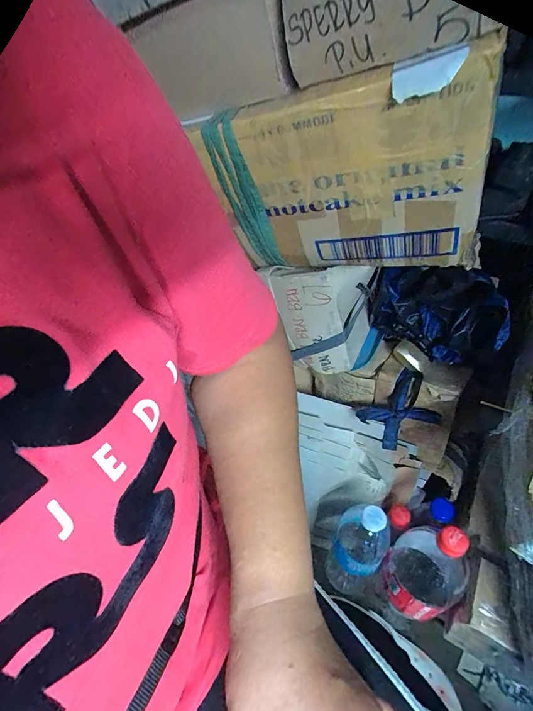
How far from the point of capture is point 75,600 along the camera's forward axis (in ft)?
0.404

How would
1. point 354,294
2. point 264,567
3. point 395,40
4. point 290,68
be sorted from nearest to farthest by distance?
point 264,567 → point 395,40 → point 290,68 → point 354,294

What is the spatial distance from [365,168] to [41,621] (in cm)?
39.6

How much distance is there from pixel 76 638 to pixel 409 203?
0.414 m

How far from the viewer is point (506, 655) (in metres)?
0.428

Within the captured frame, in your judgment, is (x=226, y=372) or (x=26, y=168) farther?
(x=226, y=372)

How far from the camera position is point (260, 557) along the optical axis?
0.663 ft

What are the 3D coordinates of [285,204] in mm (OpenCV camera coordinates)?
(22, -176, 411)

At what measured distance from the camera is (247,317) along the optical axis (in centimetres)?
25.3

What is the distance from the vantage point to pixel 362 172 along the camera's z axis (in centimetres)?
35.1

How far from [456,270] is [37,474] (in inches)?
17.99

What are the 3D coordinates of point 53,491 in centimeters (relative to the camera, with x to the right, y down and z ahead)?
(-7.1, 4.5, 11.7)

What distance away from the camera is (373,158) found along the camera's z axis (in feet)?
1.103

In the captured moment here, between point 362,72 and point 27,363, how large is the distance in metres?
0.349

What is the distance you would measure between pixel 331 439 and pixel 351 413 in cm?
5.6

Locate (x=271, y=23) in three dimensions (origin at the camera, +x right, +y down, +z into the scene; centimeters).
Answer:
(0.5, -30.3, 32.2)

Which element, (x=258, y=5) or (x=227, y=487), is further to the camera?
(x=258, y=5)

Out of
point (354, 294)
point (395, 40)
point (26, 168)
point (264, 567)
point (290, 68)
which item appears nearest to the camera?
point (26, 168)

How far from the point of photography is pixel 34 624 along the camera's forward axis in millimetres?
114

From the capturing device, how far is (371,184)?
0.360m

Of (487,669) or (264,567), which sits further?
(487,669)

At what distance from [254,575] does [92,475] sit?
12.3 cm

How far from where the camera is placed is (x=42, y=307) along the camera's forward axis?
0.129 metres
